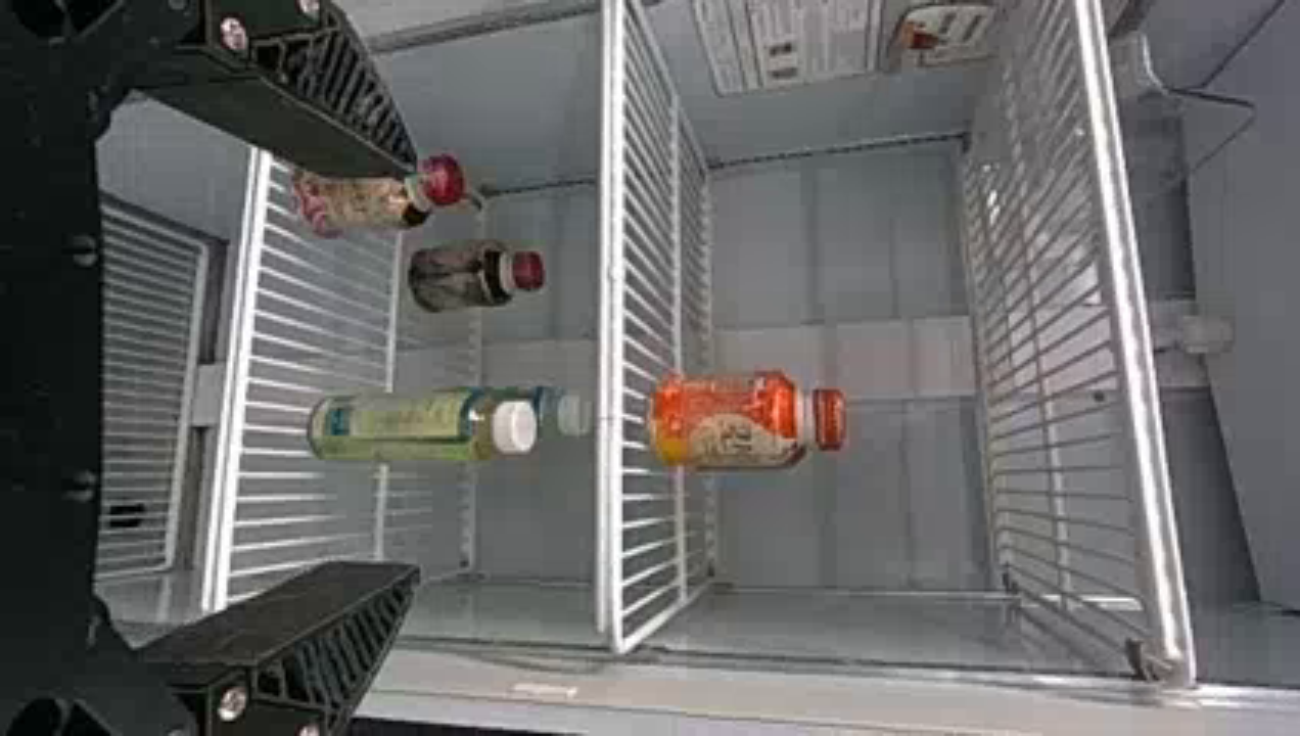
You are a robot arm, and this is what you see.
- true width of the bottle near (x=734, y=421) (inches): 2.4
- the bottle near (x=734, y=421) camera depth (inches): 17.4
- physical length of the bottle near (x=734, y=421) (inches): 5.1
